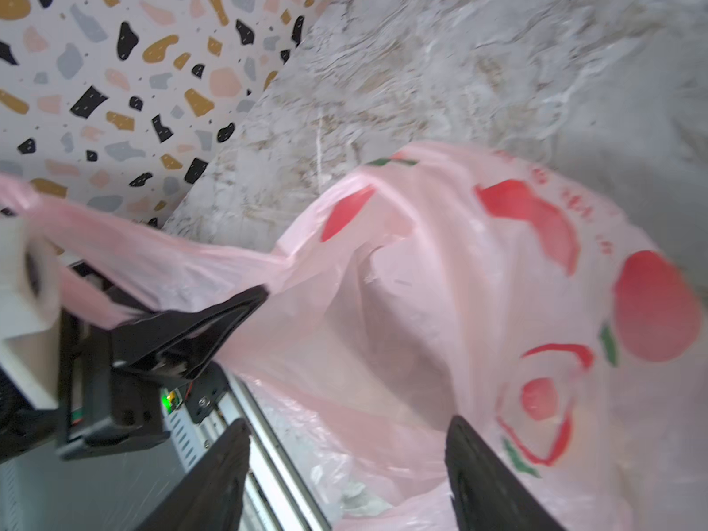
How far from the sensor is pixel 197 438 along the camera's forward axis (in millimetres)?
408

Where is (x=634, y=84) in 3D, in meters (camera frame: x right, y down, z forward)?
(0.298, -0.181, 0.319)

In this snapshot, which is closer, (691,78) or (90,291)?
(90,291)

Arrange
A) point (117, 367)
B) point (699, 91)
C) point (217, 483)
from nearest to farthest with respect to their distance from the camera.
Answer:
1. point (217, 483)
2. point (117, 367)
3. point (699, 91)

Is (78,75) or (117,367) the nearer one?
(117,367)

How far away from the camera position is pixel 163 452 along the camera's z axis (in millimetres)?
424

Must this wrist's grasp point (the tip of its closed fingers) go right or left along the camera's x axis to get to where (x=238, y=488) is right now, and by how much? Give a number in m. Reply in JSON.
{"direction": "left", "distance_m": 0.030}

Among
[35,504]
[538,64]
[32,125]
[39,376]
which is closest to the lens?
[39,376]

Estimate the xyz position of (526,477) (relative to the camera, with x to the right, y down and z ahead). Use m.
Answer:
(0.084, 0.097, 0.147)

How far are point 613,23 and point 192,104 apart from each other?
0.65 meters

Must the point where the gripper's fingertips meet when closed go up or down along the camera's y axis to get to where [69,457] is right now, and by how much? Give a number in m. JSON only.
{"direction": "down", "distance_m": 0.034}

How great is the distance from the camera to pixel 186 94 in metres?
0.55

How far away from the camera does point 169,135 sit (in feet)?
1.85

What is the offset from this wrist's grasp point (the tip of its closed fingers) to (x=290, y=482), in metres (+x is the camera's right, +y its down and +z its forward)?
(-0.071, 0.186, 0.250)

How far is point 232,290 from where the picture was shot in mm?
153

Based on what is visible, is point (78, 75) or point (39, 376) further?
point (78, 75)

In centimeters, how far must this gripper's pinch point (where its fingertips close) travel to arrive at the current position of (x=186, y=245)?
10.5

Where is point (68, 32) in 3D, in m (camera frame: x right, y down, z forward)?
(-0.408, -0.311, 0.412)

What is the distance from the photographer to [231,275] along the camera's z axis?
0.15m

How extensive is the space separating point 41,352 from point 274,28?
66.4 centimetres

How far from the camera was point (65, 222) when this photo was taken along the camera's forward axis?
11.8 centimetres

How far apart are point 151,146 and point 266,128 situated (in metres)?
0.23

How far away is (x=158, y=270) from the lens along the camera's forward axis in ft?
0.46

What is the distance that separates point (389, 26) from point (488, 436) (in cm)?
55.9

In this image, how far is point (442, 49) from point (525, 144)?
0.644 feet

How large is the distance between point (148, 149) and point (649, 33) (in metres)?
0.75

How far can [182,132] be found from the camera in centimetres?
57.6
